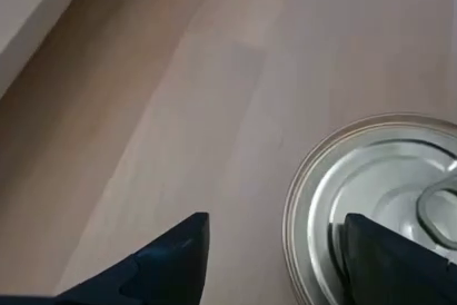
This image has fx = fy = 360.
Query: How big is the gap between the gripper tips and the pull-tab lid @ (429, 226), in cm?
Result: 4.5 cm
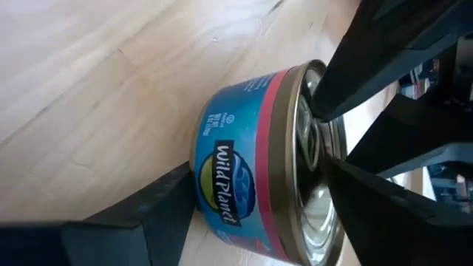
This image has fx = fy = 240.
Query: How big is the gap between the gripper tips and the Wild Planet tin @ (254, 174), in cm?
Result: 3.0 cm
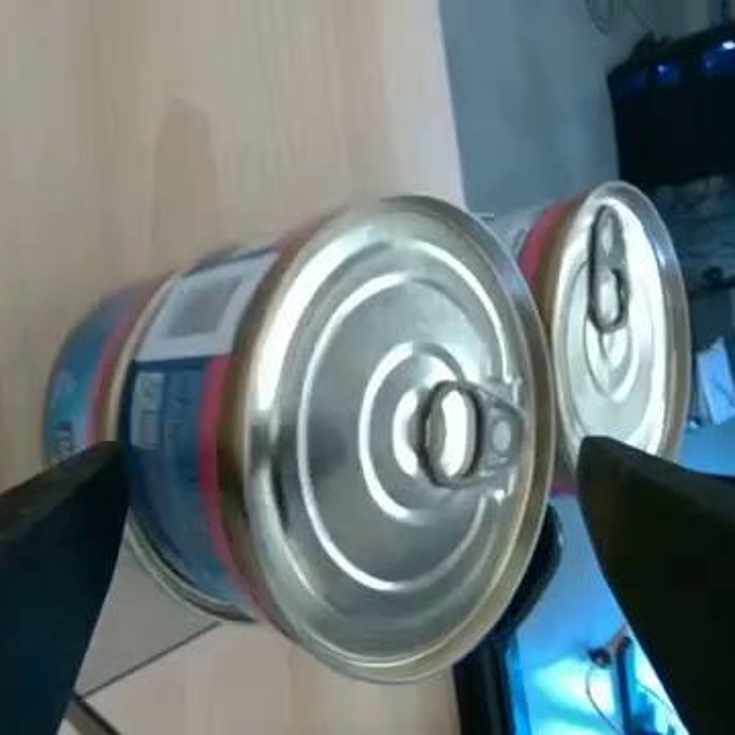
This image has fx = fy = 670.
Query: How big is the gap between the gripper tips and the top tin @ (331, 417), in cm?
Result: 1.1 cm
